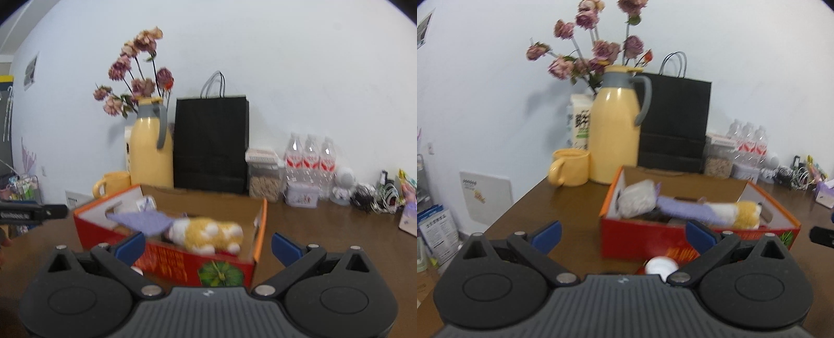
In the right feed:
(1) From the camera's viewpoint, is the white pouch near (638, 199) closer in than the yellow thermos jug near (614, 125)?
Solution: Yes.
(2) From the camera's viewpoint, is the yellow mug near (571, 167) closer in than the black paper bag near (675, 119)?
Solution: Yes.
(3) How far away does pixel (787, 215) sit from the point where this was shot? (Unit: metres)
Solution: Approximately 0.253 metres.
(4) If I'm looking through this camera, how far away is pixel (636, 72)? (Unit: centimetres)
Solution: Approximately 56.3 centimetres.
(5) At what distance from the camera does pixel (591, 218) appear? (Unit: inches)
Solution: Approximately 13.9 inches.
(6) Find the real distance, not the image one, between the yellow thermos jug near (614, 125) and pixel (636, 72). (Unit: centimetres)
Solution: Approximately 23.3 centimetres.
